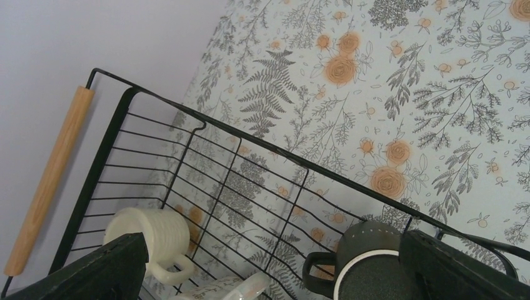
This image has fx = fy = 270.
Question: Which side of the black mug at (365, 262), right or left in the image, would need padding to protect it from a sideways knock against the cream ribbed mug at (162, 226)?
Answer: left

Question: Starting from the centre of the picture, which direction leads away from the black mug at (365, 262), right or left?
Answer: left

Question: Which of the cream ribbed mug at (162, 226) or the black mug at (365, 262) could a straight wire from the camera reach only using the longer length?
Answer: the cream ribbed mug

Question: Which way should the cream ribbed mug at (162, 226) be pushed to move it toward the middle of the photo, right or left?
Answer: right

